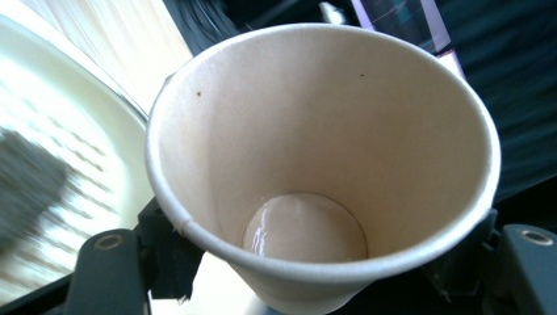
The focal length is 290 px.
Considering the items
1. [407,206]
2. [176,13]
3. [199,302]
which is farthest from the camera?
[176,13]

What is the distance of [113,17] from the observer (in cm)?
34.6

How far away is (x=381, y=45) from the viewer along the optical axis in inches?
3.36

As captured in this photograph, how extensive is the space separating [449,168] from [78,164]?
0.17 metres

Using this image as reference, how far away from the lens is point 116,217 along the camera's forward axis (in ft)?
0.53

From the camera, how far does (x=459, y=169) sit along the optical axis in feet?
0.23

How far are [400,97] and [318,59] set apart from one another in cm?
2.9

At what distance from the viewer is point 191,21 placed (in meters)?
1.67

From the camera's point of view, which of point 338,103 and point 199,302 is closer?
point 338,103

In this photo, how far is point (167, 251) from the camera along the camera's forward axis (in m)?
0.07

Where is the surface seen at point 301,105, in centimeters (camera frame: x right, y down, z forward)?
(0.9, -2.0, 11.2)

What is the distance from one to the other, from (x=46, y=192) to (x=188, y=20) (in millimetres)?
1777

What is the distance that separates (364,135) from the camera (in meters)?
0.11

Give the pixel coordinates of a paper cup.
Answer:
(315,163)

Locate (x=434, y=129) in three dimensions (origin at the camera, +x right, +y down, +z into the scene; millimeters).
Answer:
(44, -8, 80)

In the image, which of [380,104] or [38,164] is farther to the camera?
[38,164]

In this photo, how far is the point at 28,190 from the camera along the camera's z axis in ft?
0.42

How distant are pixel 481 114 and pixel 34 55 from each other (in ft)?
0.61
